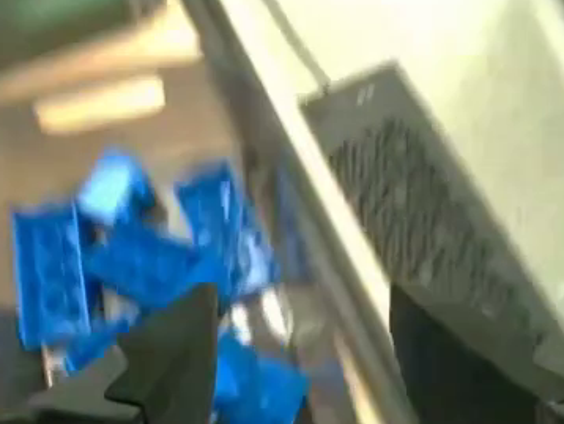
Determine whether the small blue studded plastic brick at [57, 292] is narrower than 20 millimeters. Nope.
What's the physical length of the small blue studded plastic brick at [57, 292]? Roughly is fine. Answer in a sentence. I make the small blue studded plastic brick at [57, 292] about 65 millimeters.
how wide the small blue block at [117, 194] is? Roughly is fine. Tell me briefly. Around 30 millimeters, I'd say.
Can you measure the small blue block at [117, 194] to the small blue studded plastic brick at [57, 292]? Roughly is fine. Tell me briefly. 53 millimeters or so.
